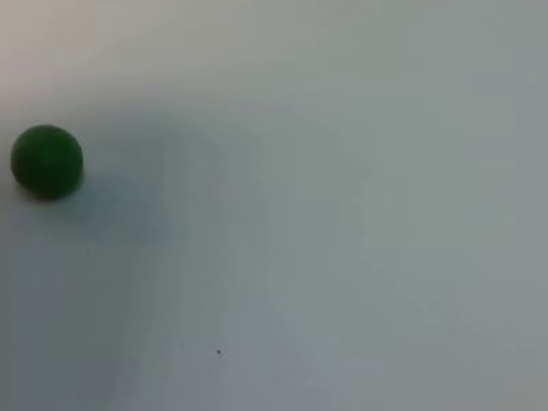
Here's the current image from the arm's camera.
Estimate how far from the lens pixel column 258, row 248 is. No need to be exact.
489 millimeters
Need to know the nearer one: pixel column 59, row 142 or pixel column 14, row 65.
Pixel column 59, row 142
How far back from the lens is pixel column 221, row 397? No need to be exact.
422 millimeters
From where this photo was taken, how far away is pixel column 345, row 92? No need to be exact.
581 millimeters
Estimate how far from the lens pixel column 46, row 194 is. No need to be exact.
522 millimeters
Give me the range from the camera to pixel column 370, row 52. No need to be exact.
611 millimeters
